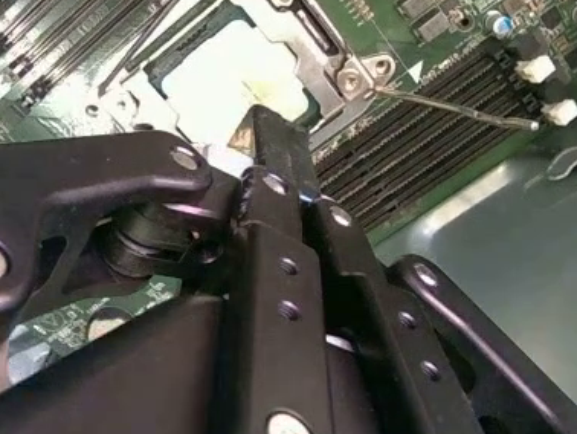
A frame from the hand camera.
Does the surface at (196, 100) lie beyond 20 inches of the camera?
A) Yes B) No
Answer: B
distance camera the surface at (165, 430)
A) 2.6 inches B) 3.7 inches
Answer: A
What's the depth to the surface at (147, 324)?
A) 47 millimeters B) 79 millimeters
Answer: B
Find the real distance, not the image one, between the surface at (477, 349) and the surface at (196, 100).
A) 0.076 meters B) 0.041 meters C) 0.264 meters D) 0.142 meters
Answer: D
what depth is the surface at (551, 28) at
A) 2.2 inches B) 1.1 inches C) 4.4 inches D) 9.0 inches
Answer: D
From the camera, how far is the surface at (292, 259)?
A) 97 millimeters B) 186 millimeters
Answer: A
